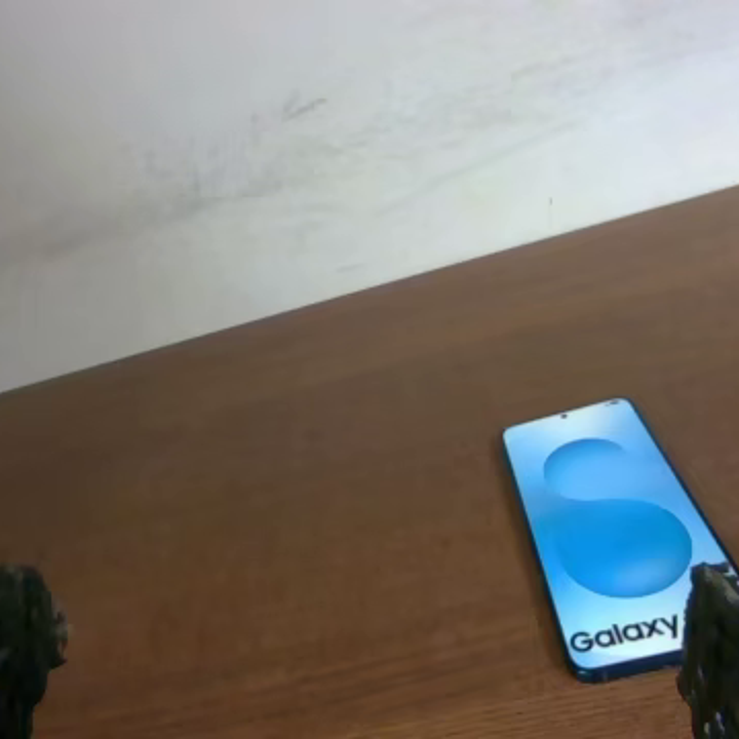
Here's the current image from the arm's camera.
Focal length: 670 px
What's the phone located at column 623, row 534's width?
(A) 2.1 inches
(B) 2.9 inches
B
